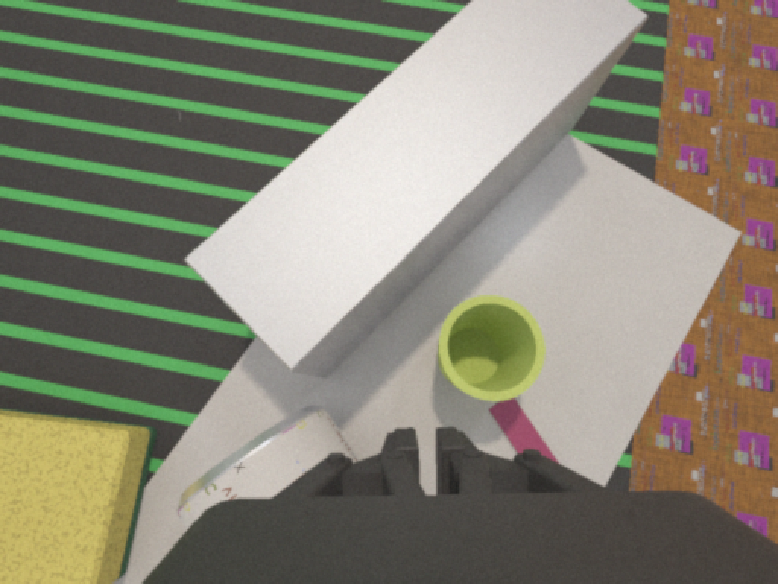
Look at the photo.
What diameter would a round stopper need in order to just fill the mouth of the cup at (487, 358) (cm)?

Approximately 3.9 centimetres.

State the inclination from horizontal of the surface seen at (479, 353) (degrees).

Approximately 0 degrees.

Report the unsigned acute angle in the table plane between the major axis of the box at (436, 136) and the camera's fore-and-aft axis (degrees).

Approximately 47 degrees.

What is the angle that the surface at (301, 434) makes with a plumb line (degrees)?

Approximately 42 degrees.

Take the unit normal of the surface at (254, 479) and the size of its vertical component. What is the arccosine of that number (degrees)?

Approximately 11 degrees.

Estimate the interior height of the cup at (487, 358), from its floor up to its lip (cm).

Approximately 5.2 centimetres.

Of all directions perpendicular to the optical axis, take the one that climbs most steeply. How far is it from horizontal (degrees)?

Approximately 13 degrees.

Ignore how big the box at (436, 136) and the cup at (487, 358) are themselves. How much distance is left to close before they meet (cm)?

Approximately 2.6 centimetres.

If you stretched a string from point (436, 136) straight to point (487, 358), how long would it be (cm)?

Approximately 12.5 centimetres.

